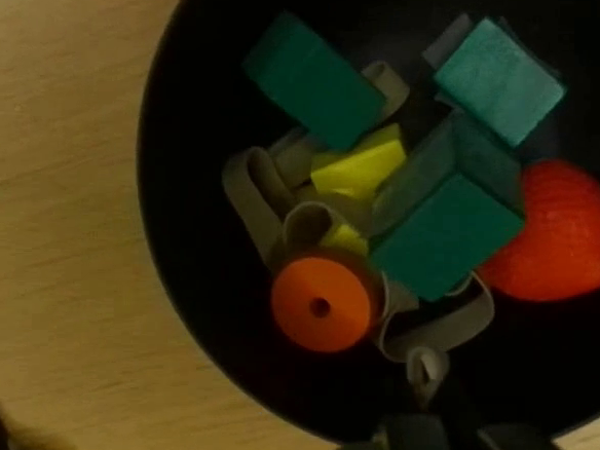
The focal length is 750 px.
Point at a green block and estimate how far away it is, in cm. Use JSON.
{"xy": [294, 66], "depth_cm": 23.0}
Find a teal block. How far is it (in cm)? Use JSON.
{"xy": [499, 83], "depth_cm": 23.0}
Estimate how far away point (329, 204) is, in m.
0.250
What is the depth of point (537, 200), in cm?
22.8
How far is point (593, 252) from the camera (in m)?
0.227
